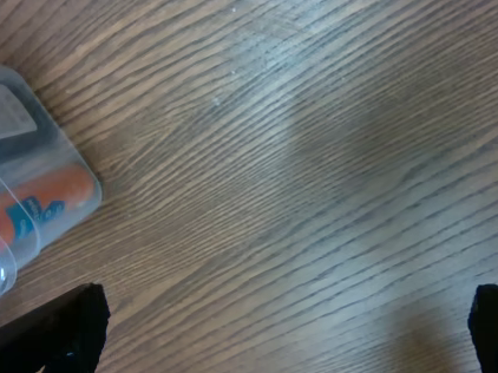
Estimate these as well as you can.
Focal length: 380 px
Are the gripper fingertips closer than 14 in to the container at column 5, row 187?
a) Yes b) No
a) Yes
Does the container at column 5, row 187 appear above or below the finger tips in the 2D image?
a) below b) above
b) above
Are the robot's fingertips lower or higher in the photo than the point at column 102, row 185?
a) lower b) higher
a) lower
